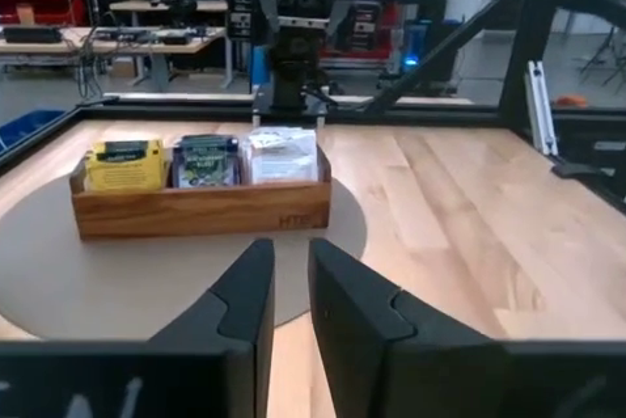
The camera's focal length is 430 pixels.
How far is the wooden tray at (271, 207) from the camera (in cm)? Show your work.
Real size: about 24.1 cm
Opposite edges: (72, 201), (331, 188)
Size in pixels = sqrt((331 - 72)^2 + (201 - 188)^2) = 259 px
Distance = focal length * real size / size in pixels = 430 * 24.1 / 259 = 40.0 cm
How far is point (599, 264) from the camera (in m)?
0.367
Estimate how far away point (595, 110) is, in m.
0.704
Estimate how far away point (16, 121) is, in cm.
274.6
